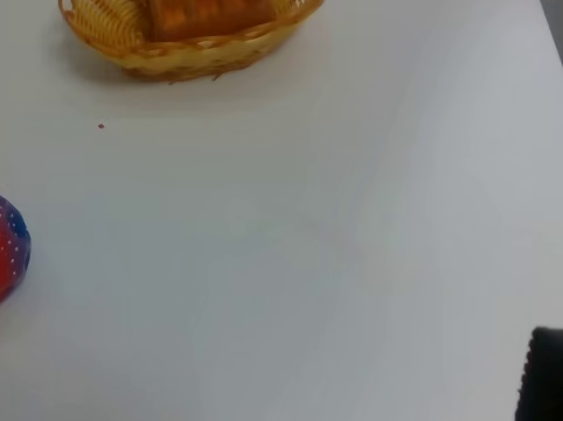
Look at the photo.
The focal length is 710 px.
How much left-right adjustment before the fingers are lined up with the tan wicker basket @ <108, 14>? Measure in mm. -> Close to 76 mm to the left.
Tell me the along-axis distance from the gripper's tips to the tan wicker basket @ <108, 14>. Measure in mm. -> Close to 391 mm.
